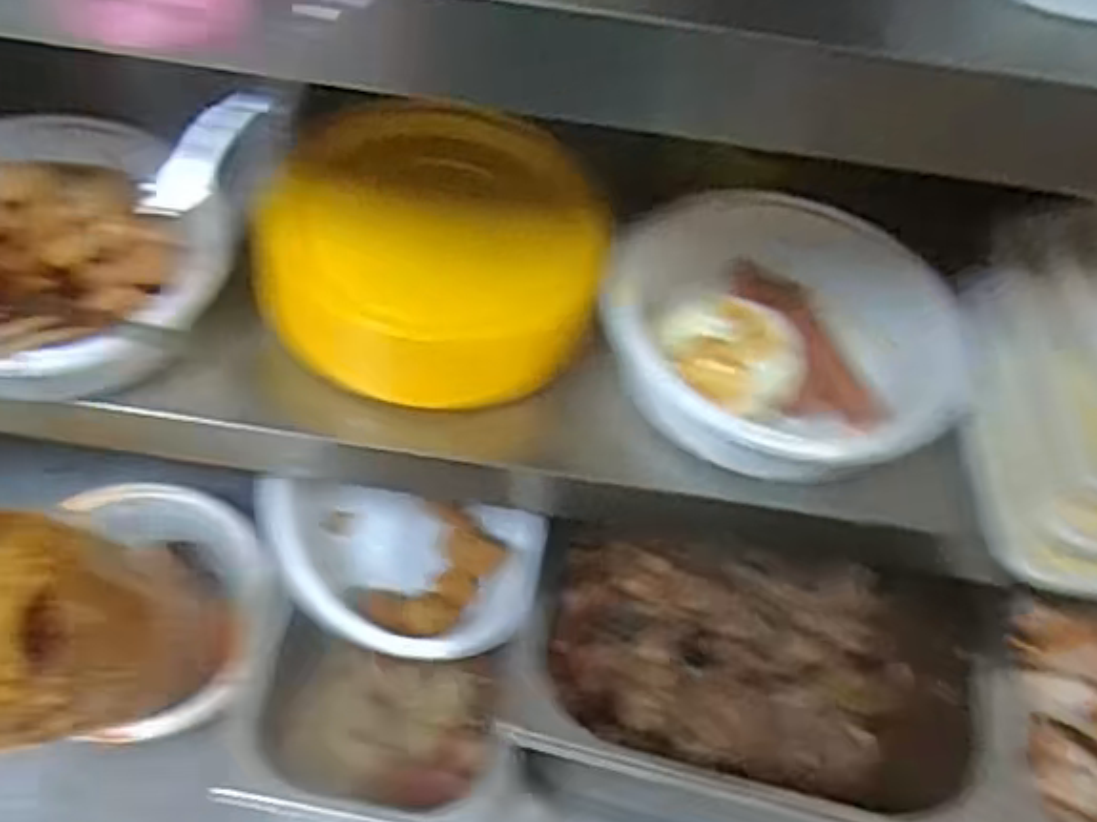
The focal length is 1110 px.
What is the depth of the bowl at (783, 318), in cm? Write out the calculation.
Edges: (604, 336), (964, 336)
Physical size ≈ 18.9 cm
Size in the image = 964 - 604 = 360 px
Distance = focal length × physical size / size in the image = 1110 × 18.9 / 360 = 58.3 cm
